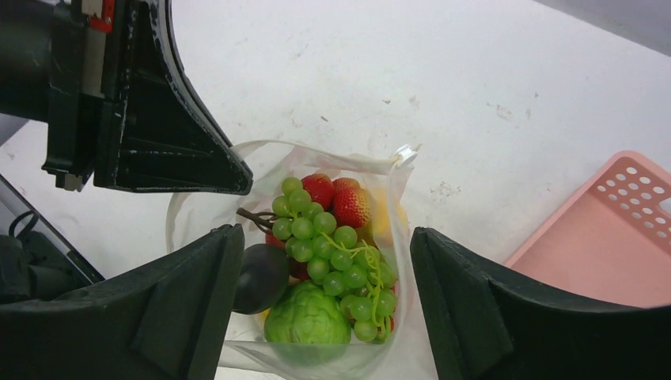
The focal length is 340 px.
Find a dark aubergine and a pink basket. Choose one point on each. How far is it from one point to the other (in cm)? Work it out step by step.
Dark aubergine: at (264, 271), depth ≈ 22.6 cm
Pink basket: at (595, 252), depth ≈ 39.4 cm
Gap across the image ≈ 35.0 cm
Depth gap = 39.4 − 22.6 = 16.8 cm
Distance = √(gap across the image² + depth gap²) = √(35.0² + 16.8²) = 38.8 cm
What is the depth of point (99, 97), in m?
0.155
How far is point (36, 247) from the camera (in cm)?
45.3
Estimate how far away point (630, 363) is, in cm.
4.5
